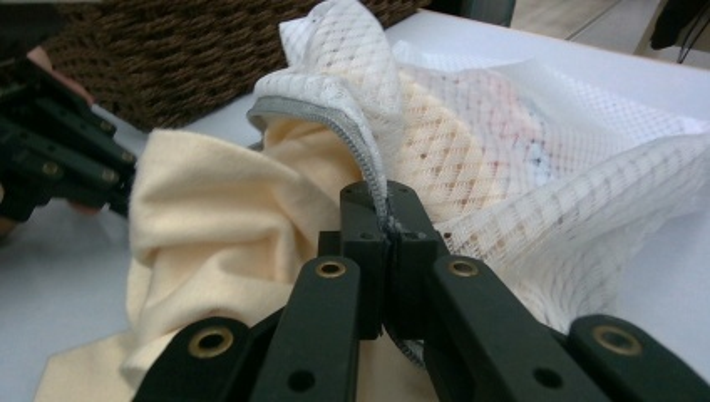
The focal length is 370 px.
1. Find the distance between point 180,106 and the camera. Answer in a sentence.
Point 180,106 has a depth from the camera of 27.4 cm.
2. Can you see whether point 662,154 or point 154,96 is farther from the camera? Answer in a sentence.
Between point 662,154 and point 154,96, the greater distance from the camera belongs to point 154,96.
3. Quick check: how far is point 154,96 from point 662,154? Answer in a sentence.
The distance from point 154,96 to point 662,154 is 29.6 cm.
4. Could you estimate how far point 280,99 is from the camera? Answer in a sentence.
The camera sees point 280,99 at a depth of 12.4 cm.
